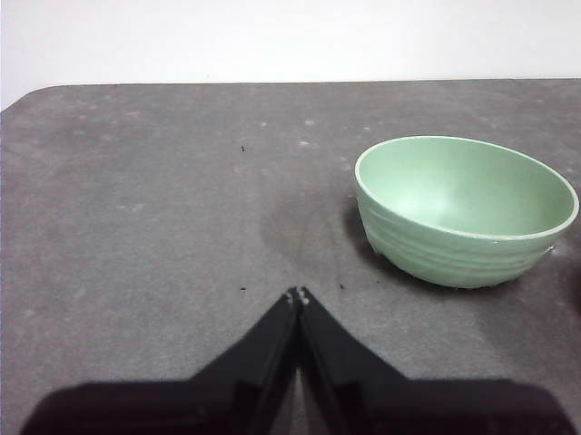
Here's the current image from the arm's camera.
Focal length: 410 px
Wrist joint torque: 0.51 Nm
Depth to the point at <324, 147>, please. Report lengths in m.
0.518 metres

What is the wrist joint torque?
0.51 Nm

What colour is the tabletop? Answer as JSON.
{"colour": "dark grey"}

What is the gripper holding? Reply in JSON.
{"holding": null}

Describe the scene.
A light green bowl sits on the right side of a dark grey, speckled tabletop with a pale background behind it. Dark gripper fingers come into view at the bottom, and part of a dark object shows at the right edge. The rest of the table is mostly empty.

